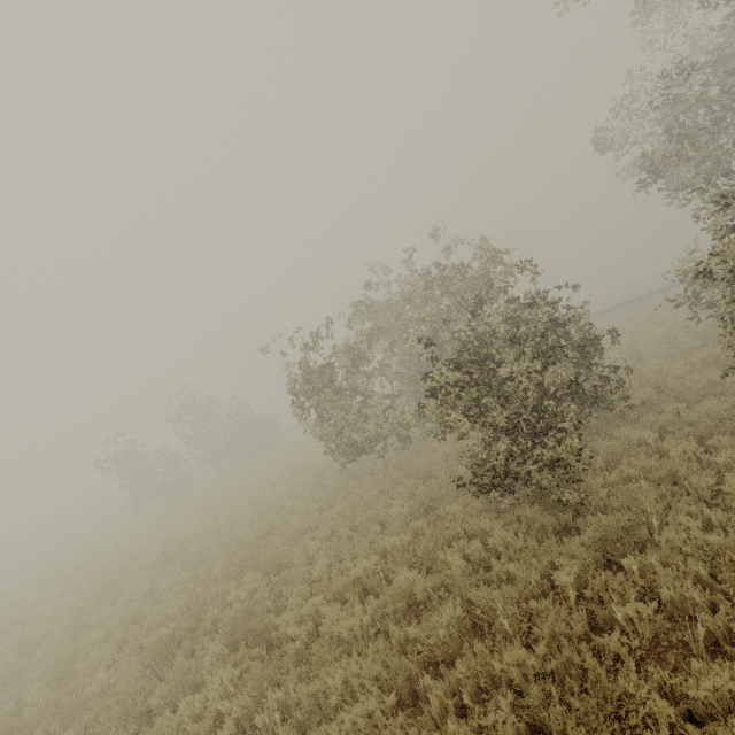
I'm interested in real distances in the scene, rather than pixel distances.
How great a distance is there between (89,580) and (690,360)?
21855 mm

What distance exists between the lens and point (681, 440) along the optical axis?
22.7ft

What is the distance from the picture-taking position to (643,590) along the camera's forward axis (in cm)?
467

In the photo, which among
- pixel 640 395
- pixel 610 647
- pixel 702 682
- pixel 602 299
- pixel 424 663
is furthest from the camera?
pixel 602 299

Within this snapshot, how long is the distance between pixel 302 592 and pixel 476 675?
4311mm

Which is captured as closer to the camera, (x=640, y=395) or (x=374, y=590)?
(x=374, y=590)

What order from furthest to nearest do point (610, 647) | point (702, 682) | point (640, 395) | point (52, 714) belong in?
1. point (640, 395)
2. point (52, 714)
3. point (610, 647)
4. point (702, 682)

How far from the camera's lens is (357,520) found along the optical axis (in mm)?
9859

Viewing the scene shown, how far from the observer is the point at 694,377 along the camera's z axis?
9656 millimetres

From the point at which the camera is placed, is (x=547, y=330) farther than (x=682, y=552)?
Yes

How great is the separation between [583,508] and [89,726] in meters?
9.53

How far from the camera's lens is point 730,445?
6.80m

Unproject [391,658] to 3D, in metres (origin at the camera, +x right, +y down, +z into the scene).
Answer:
(0.30, 3.69, 4.65)

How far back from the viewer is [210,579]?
33.0ft

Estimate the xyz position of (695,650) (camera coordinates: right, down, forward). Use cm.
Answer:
(349, 301, 391)

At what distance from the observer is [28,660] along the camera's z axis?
364 inches

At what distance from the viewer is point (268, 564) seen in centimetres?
884

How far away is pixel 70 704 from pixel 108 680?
2.05ft

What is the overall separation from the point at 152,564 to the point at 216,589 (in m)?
6.57

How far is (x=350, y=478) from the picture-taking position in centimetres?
1291

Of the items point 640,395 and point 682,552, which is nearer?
point 682,552
